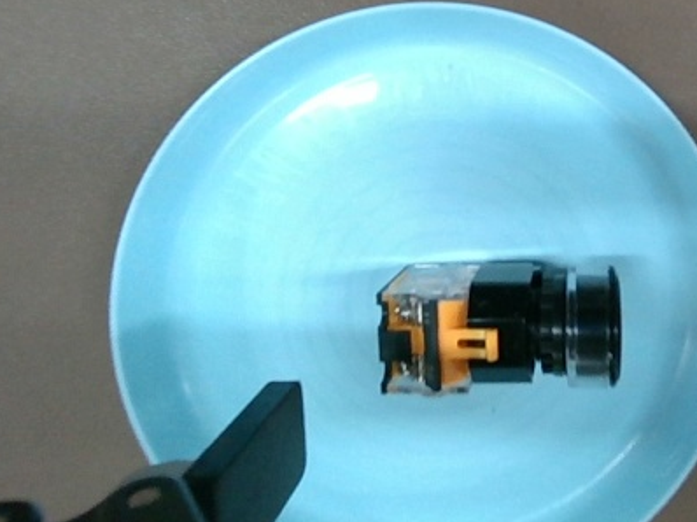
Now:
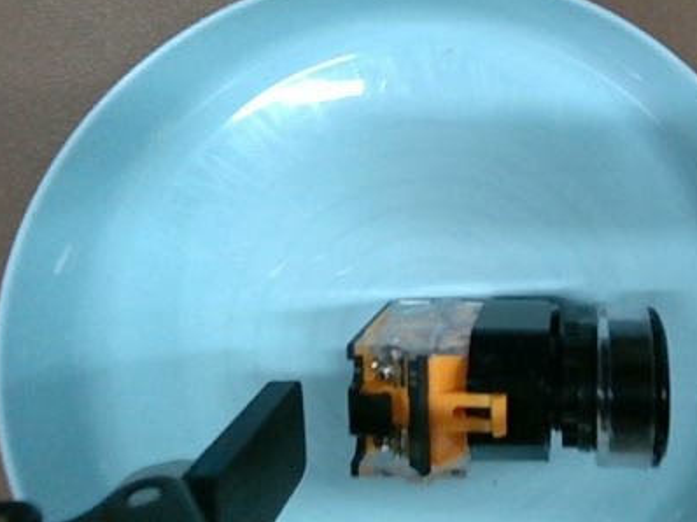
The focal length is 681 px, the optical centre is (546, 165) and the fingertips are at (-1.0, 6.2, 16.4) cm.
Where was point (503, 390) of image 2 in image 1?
[495, 326]
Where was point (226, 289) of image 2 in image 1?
[279, 258]
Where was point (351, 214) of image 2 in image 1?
[376, 197]
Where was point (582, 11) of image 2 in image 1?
[555, 36]
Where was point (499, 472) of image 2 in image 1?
[494, 390]
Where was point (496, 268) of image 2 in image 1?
[491, 237]
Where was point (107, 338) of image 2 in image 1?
[189, 298]
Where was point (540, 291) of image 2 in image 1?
[525, 256]
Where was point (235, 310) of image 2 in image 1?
[287, 274]
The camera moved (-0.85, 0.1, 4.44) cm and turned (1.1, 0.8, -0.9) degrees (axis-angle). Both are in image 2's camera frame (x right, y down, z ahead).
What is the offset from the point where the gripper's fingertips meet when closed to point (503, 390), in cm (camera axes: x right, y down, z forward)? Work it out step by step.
Match in image 1: (495, 326)
Lens distortion: small
Corrected for the turn = (495, 326) rotated by (-1.1, -0.8, 0.9) degrees = (483, 339)
Parallax in y = 339 - 390 = -51 px
Pixels from centre = 339 - 165 = 174 px
Depth = (focal length × move down - pixels from centre × move ahead) / parallax = (681 × 0.1 - 174 × 4.44) / (-51) = (68.1 - 772.56) / (-51) = -704.46 / (-51) = 13.8 cm
Right of the camera = (x - centre x) × depth / focal length = (503 - 546) × 13.8 / 681 = -0.9 cm
Down from the camera = (y - centre y) × depth / focal length = (390 - 165) × 13.8 / 681 = 4.6 cm
From the fingertips = (right, down, depth) - fingertips = (-0.9, 4.6, 13.8) - (-1.0, 6.2, 16.4) = (0.1, -1.6, -2.6) cm
Between the fingers? no
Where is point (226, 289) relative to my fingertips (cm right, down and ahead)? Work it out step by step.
Match in image 1: (279, 258)
Lens distortion: small
Corrected for the turn = (279, 258) rotated by (-1.1, -0.8, 0.9) degrees = (266, 268)
Parallax in x = 266 - 226 = 40 px
Pixels from centre = 266 - 546 = -280 px
Depth = (focal length × move right - pixels from centre × move ahead) / parallax = (681 × (-0.85) - (-280) × 4.44) / 40 = (-578.85 - (-1243.2)) / 40 = 664.35 / 40 = 16.6 cm
Right of the camera = (x - centre x) × depth / focal length = (226 - 546) × 16.6 / 681 = -7.8 cm
Down from the camera = (y - centre y) × depth / focal length = (289 - 165) × 16.6 / 681 = 3.0 cm
From the fingertips = (right, down, depth) - fingertips = (-7.8, 3.0, 16.6) - (-1.0, 6.2, 16.4) = (-6.8, -3.2, 0.2) cm
Between the fingers? no
